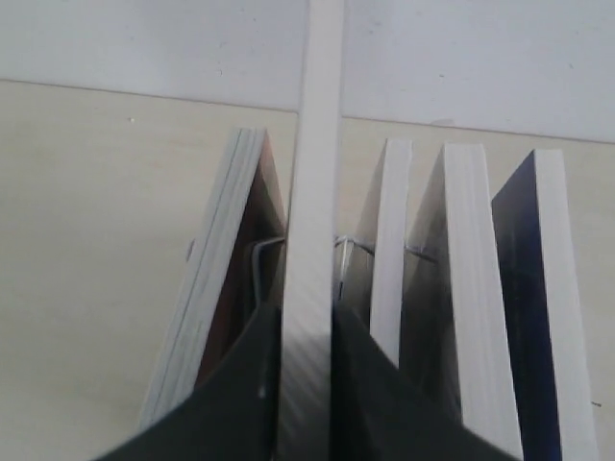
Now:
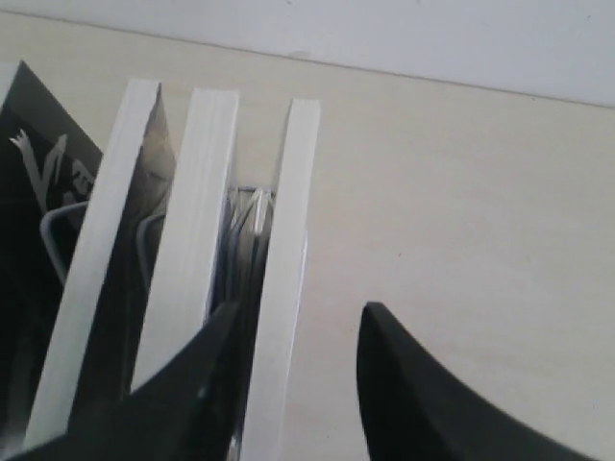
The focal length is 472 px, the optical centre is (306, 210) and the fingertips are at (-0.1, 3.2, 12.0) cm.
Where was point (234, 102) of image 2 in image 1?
[480, 151]
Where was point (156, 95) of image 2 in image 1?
[411, 152]
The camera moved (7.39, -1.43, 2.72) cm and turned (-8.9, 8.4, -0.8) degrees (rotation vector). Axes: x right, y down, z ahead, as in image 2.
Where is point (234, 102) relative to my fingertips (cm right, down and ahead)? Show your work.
Same point in image 1: (480, 151)
Lens distortion: small
With the camera's turn undone = (480, 151) rotated by (8.9, -8.4, 0.8) degrees = (410, 80)
Shift in x = 410 − 234 = 176 px
Pixels from centre = 410 − 306 = 104 px
Depth = (focal length × move right − pixels from centre × move ahead) / shift = (472 × 7.39 − 104 × 2.72) / 176 = (3488.08 − 282.88) / 176 = 3205.2 / 176 = 18.2 cm
Right of the camera = (x − centre x) × depth / focal length = (234 − 306) × 18.2 / 472 = -2.8 cm
Down from the camera = (y − centre y) × depth / focal length = (102 − 210) × 18.2 / 472 = -4.2 cm
Offset = (right, down, depth) − fingertips = (-2.8, -4.2, 18.2) − (-0.1, 3.2, 12.0) = (-2.7, -7.4, 6.2) cm
Between the fingers? no
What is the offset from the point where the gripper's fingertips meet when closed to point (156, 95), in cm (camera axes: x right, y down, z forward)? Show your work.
Same point in image 1: (411, 152)
Lens distortion: small
With the camera's turn undone = (411, 152) rotated by (8.9, -8.4, 0.8) degrees = (344, 79)
Shift in x = 344 − 156 = 188 px
Pixels from centre = 344 − 306 = 38 px
Depth = (focal length × move right − pixels from centre × move ahead) / shift = (472 × 7.39 − 38 × 2.72) / 188 = (3488.08 − 103.36) / 188 = 3384.72 / 188 = 18.0 cm
Right of the camera = (x − centre x) × depth / focal length = (156 − 306) × 18.0 / 472 = -5.7 cm
Down from the camera = (y − centre y) × depth / focal length = (95 − 210) × 18.0 / 472 = -4.4 cm
Offset = (right, down, depth) − fingertips = (-5.7, -4.4, 18.0) − (-0.1, 3.2, 12.0) = (-5.6, -7.6, 6.0) cm
Between the fingers? no
